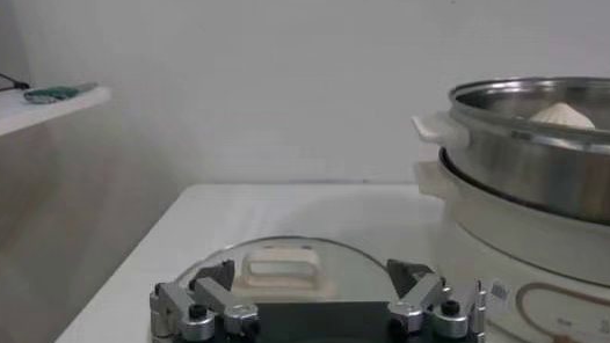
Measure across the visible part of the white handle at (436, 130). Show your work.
Actual span ≈ 4.8 cm
Opposite edges: (416, 130), (467, 130)
Span in pixels = 467 - 416 = 51 px
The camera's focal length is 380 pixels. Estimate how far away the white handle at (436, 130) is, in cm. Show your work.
Depth = focal length * actual span / span in pixels = 380 * 4.8 / 51 = 35.8 cm
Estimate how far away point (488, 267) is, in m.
0.371
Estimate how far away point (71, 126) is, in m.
0.779
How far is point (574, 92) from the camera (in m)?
0.487
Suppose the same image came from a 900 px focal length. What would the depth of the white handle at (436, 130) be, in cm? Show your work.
Depth = focal length * actual span / span in pixels = 900 * 4.8 / 51 = 84.7 cm
